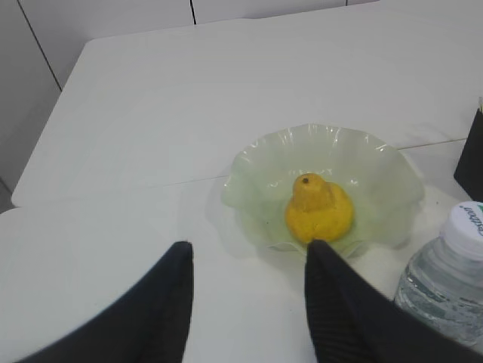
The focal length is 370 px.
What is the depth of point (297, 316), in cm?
36.1
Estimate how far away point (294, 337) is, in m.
0.346
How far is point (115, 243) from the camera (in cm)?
45.3
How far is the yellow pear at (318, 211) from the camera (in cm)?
38.7
